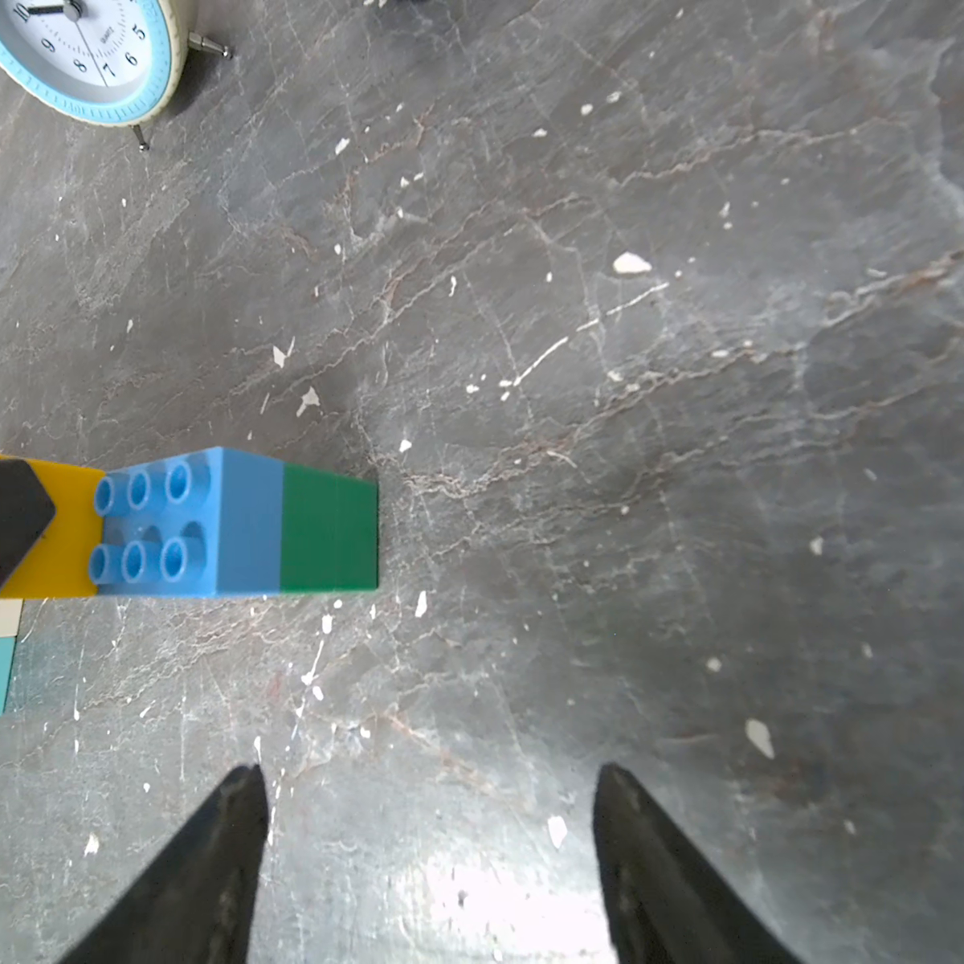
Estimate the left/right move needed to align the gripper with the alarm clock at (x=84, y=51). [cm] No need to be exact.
Left by 15 centimeters.

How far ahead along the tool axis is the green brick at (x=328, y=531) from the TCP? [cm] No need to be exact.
Approx. 7 centimeters.

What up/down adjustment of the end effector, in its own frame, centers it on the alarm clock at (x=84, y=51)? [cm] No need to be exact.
Up by 14 centimeters.

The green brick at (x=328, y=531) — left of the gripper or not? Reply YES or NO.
YES.

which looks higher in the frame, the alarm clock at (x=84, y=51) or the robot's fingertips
The alarm clock at (x=84, y=51).

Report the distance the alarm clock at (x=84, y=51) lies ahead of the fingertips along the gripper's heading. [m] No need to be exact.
Approx. 0.21 meters.

